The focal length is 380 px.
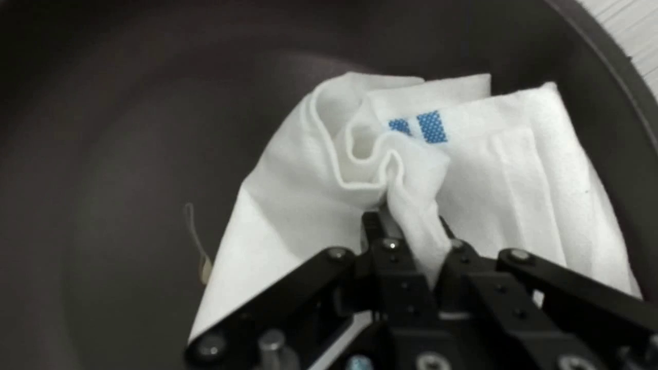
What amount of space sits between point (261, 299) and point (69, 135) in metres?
0.142

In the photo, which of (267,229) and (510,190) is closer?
(510,190)

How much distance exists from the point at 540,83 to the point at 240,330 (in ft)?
0.490

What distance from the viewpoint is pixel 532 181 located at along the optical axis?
14.6 cm

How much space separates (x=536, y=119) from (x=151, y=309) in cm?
20.1

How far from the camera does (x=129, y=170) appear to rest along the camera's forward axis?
0.616 feet

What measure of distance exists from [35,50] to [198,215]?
0.095 metres

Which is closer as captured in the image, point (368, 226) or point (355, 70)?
point (368, 226)

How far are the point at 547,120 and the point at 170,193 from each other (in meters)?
0.172

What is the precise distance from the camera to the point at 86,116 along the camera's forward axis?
17.7 centimetres

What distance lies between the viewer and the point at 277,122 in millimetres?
183

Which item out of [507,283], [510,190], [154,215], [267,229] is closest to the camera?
[507,283]

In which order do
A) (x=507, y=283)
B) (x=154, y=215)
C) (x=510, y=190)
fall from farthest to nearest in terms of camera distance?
(x=154, y=215) → (x=510, y=190) → (x=507, y=283)

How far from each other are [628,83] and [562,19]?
0.108 feet

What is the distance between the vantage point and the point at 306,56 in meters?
0.178

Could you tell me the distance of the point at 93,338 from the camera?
19.4 cm

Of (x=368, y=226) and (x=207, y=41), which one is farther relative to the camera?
(x=207, y=41)

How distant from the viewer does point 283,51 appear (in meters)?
0.178

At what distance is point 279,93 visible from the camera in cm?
18.2

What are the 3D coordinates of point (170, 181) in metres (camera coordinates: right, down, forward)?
(-0.079, -0.003, 0.188)

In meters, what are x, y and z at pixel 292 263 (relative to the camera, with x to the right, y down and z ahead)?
(-0.017, 0.034, 0.167)

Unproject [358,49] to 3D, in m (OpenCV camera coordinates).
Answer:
(0.013, -0.064, 0.176)

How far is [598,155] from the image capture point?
6.08 inches
